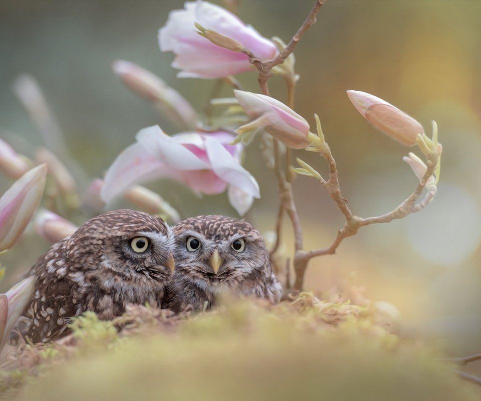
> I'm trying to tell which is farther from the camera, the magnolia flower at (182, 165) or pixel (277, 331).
The magnolia flower at (182, 165)
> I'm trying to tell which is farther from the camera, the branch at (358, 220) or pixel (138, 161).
Pixel (138, 161)
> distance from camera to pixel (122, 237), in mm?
725 mm
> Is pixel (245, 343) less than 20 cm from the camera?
No
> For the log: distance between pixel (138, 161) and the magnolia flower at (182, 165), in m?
0.080 m
